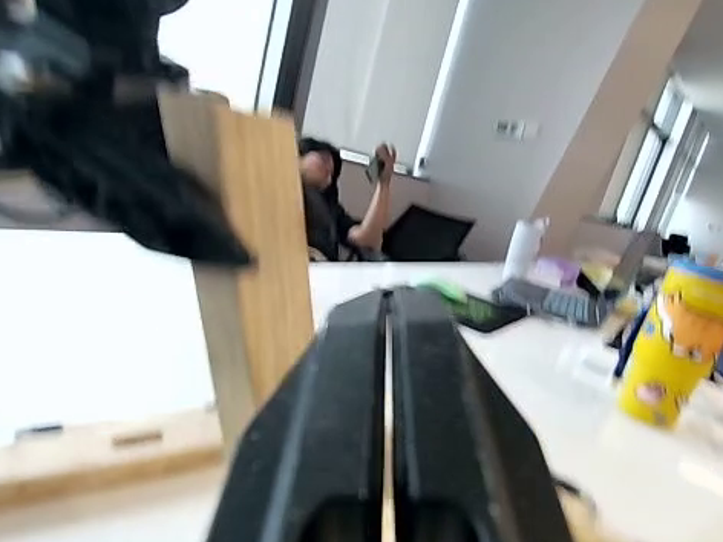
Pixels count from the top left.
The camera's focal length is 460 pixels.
Question: Tell me how far into the scene the spot at (206, 210) sits, measured from the camera. I need it in cm.
Answer: It's roughly 18.2 cm from the lens.

Question: Can you tell how far the spot at (238, 340) is from the camera, in cm?
Answer: Estimated at 19.8 cm.

Question: Please tell me whether the spot at (152, 481) or the spot at (304, 296) is farther from the camera.
Answer: The spot at (152, 481) is the farther one.

Question: Tell me: the spot at (490, 400) or the spot at (25, 106), which is nearer the camera?
Answer: It looks like the spot at (490, 400) is nearer.

Question: What's the z-distance of the spot at (232, 333) from the camera, in cm?
Answer: Looks like 20.0 cm.

